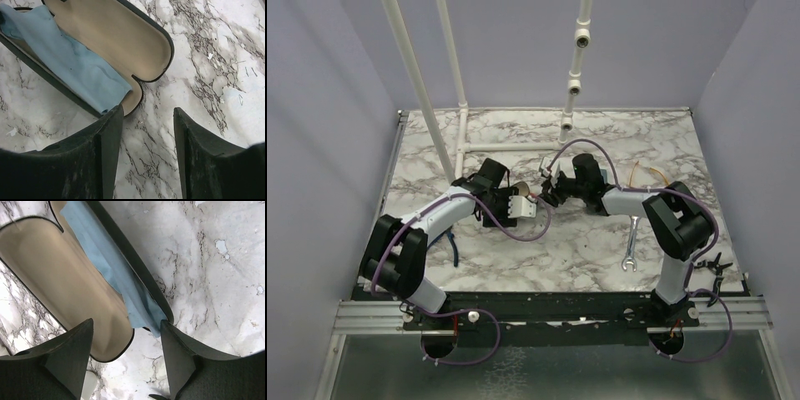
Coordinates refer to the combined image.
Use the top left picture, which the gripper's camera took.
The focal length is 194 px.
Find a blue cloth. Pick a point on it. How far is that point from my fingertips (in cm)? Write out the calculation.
Where the fingertips would meet: pixel (147, 112), depth ≈ 14.9 cm
Blue cloth: pixel (64, 63), depth ≈ 18.0 cm
Forward = object depth - fingertip depth = 18.0 - 14.9 = 3.1 cm
Right of the fingertips ≈ -7.9 cm
Down from the fingertips ≈ -4.1 cm
Total distance = sqrt(forward^2 + right^2 + down^2) = sqrt(3.1^2 + (-7.9)^2 + (-4.1)^2) = 9.4 cm
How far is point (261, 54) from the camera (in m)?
0.241
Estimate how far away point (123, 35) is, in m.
0.185
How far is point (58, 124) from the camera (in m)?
0.191
